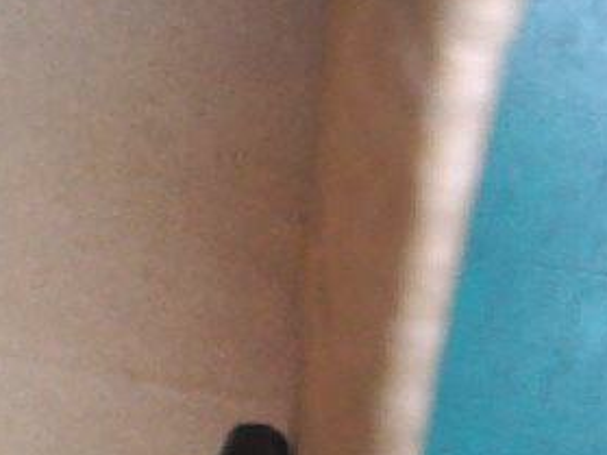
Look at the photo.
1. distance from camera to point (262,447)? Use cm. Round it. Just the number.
11
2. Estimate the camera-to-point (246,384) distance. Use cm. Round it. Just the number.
17
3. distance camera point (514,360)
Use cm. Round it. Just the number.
17
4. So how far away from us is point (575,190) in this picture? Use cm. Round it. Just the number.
16
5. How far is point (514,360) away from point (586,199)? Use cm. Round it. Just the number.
3
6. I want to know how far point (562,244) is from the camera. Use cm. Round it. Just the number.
16
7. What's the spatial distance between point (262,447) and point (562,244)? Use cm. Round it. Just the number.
7
